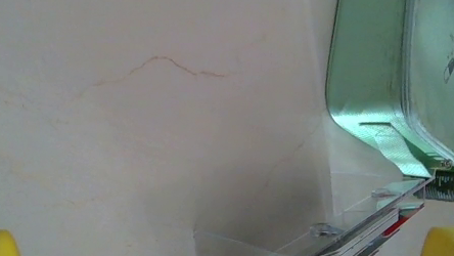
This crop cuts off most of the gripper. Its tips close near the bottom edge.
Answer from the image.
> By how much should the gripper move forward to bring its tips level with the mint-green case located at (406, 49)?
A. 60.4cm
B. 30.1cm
B. 30.1cm
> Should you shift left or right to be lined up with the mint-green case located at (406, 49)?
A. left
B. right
B. right
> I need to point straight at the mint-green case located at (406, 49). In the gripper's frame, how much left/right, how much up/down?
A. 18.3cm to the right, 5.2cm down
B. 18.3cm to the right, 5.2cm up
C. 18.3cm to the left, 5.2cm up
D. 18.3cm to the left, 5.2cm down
A. 18.3cm to the right, 5.2cm down
